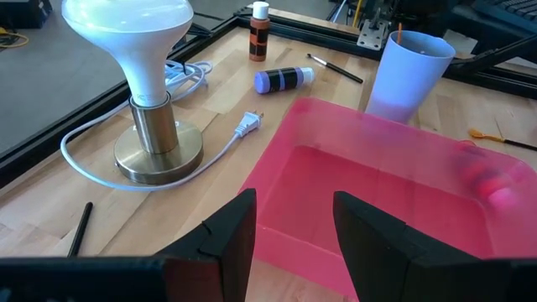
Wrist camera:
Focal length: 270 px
With the camera turning rightward, would whatever is at the centre of the current view leave the shot later or earlier than the white ball-topped lamp at (135,28)? Answer: later
Sweeping sideways from the photo's centre, which direction gets you to the edge without ever passing the white ball-topped lamp at (135,28), left or right? Answer: right
